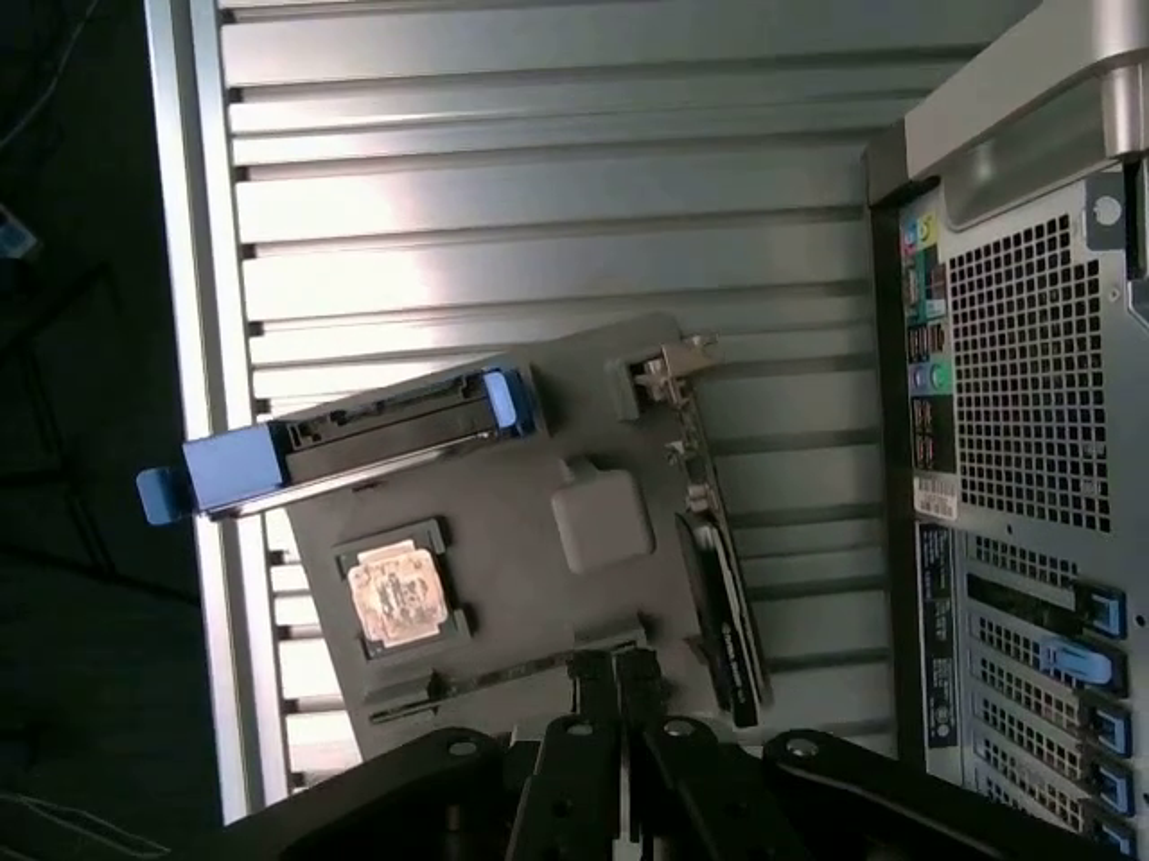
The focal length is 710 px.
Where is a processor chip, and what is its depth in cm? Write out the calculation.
Pixel: (397, 587)
Opposite edges: (386, 548), (409, 640)
Size in pixels = sqrt((409 - 386)^2 + (640 - 548)^2) = 95 px
Physical size ≈ 4.7 cm
Depth = focal length * physical size / size in pixels = 710 * 4.7 / 95 = 35.1 cm
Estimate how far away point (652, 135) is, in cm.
36.7
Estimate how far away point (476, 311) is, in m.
0.368
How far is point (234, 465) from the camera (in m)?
0.207
